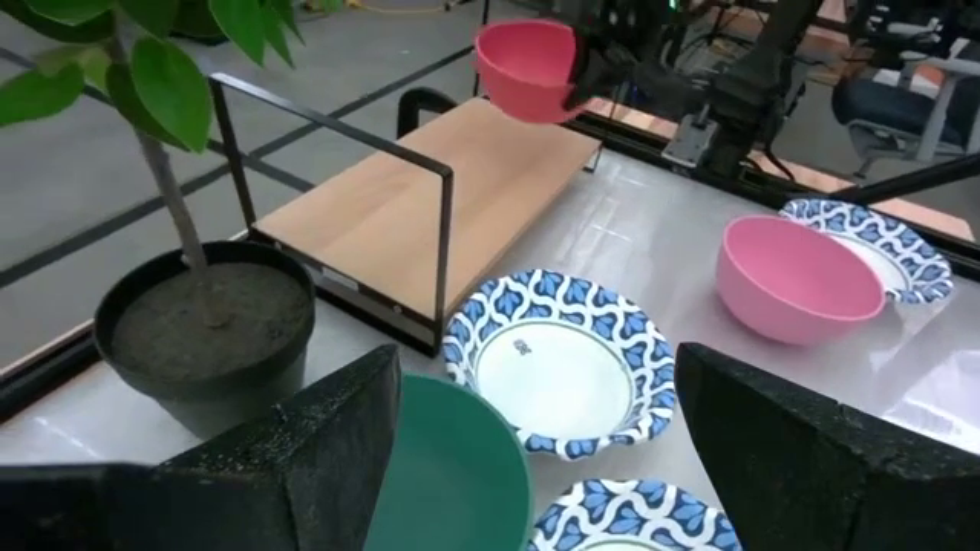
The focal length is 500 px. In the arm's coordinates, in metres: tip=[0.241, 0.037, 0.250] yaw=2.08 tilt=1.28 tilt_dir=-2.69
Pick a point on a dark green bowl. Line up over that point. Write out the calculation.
Dark green bowl: pixel (454, 502)
Spot straight below the gripper: below the picture
Gap right in the picture: about 0.000 m
Gap up in the picture: about 0.084 m
Picture right, in the arm's axes = (cos(yaw), sin(yaw)) = (cos(2.08), sin(2.08)) = (-0.487, 0.873)
Picture up, in the arm's axes = (-sin(yaw), cos(yaw)) = (-0.873, -0.487)
Move = gap right * picture right + gap up * picture up = 0.000 * (-0.487, 0.873) + 0.084 * (-0.873, -0.487) = (-0.073, -0.041) m
New position = tip + move = (0.241, 0.037) + (-0.073, -0.041) = (0.168, -0.004) m
Length of the move = sqrt((-0.073)^2 + (-0.041)^2) = 0.084 m
Lined up before moving (within 0.02 m)? 0.084 >= 0.02, so no
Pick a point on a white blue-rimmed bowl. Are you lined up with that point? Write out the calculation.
White blue-rimmed bowl: pixel (556, 349)
Spot straight below the gripper: below the picture
Gap right in the picture: about 0.084 m
Gap up in the picture: about 0.242 m
Picture right, in the arm's axes = (cos(yaw), sin(yaw)) = (cos(2.08), sin(2.08)) = (-0.487, 0.873)
Picture up, in the arm's axes = (-sin(yaw), cos(yaw)) = (-0.873, -0.487)
Move = gap right * picture right + gap up * picture up = 0.084 * (-0.487, 0.873) + 0.242 * (-0.873, -0.487) = (-0.252, -0.045) m
New position = tip + move = (0.241, 0.037) + (-0.252, -0.045) = (-0.011, -0.008) m
Length of the move = sqrt((-0.252)^2 + (-0.045)^2) = 0.256 m
Lined up (within 0.02 m)? 0.256 >= 0.02, so no
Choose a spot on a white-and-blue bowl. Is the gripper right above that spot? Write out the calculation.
White-and-blue bowl: pixel (640, 513)
Spot straight below the gripper: below the picture
Gap right in the picture: about 0.117 m
Gap up in the picture: about 0.082 m
Picture right, in the arm's axes = (cos(yaw), sin(yaw)) = (cos(2.08), sin(2.08)) = (-0.487, 0.873)
Picture up, in the arm's axes = (-sin(yaw), cos(yaw)) = (-0.873, -0.487)
Move = gap right * picture right + gap up * picture up = 0.117 * (-0.487, 0.873) + 0.082 * (-0.873, -0.487) = (-0.129, 0.062) m
New position = tip + move = (0.241, 0.037) + (-0.129, 0.062) = (0.112, 0.099) m
Length of the move = sqrt((-0.129)^2 + 0.062^2) = 0.143 m
Lined up (within 0.02 m)? 0.143 >= 0.02, so no
